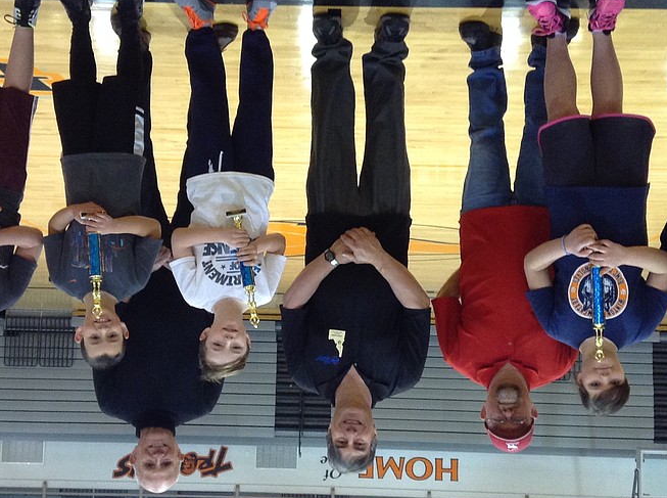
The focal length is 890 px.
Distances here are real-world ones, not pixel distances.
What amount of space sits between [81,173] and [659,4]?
97.3 inches

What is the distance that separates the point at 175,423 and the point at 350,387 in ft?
2.96

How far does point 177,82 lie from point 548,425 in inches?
367

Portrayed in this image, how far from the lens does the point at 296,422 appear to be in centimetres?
1257

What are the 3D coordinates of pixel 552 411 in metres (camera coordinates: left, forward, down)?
(-3.08, 12.55, 2.29)

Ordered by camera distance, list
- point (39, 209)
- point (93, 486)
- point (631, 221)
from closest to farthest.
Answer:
point (631, 221), point (39, 209), point (93, 486)

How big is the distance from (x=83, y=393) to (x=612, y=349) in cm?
1050

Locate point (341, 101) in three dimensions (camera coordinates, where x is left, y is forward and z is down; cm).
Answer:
(-3, 384, -63)

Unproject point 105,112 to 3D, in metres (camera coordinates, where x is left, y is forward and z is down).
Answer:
(0.91, 3.56, -0.54)

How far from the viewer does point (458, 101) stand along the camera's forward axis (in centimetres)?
491

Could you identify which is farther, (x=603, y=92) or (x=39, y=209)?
(x=39, y=209)

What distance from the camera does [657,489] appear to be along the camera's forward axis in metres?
9.82

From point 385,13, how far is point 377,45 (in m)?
0.14

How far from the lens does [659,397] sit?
492 inches

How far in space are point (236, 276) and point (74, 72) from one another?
3.51 feet

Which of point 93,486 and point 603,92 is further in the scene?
point 93,486

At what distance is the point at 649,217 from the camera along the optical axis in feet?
23.4

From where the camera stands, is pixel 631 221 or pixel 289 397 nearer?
pixel 631 221

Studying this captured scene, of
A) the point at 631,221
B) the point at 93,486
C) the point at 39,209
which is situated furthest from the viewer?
the point at 93,486

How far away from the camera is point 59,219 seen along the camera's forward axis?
3476mm

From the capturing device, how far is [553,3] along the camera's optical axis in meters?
3.62

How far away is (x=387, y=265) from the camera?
3.48 m

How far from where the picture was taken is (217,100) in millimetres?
3681
